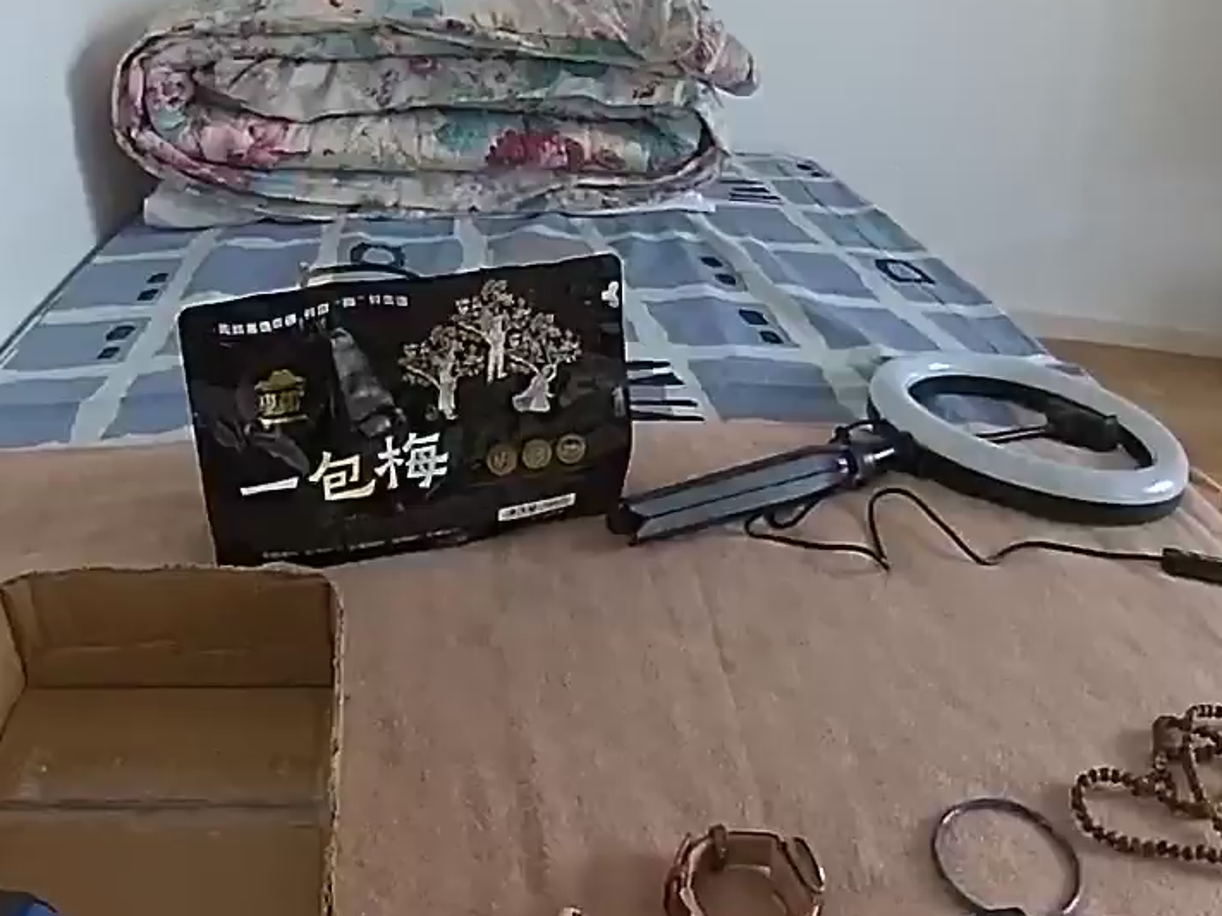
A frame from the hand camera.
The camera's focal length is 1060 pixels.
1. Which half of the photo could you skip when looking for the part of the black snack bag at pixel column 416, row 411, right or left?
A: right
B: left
A
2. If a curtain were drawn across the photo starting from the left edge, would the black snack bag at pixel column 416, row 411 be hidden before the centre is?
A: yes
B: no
A
